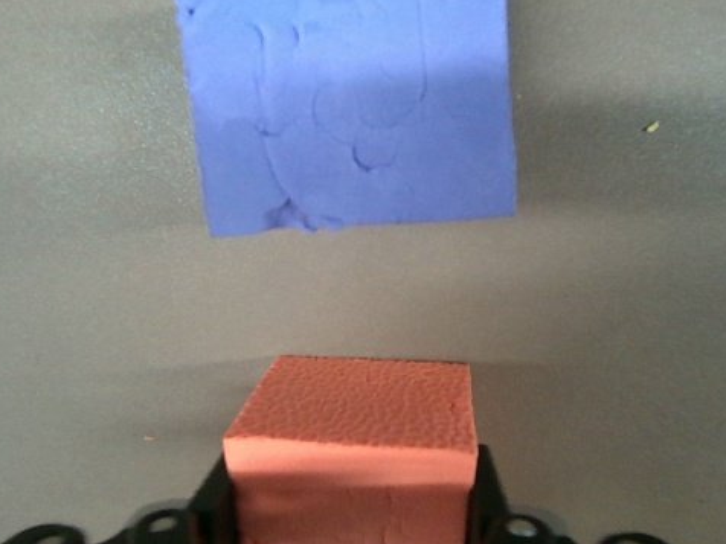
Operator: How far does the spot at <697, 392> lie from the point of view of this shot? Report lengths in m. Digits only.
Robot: 0.178
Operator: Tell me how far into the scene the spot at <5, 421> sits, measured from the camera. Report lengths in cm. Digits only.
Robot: 19.9
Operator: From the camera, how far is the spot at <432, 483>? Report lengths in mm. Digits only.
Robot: 134
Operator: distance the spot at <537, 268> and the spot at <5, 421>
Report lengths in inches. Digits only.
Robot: 7.0
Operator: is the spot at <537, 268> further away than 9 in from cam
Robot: no
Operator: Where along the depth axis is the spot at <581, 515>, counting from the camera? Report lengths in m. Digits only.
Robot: 0.190
